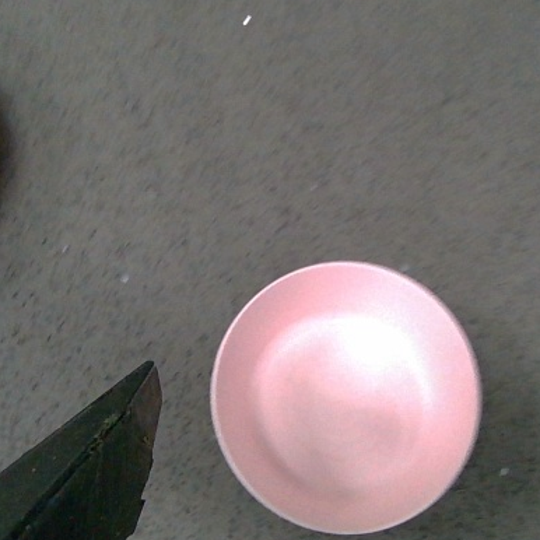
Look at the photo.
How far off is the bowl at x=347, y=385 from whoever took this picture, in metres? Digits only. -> 0.295
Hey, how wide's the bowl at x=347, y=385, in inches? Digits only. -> 4.8
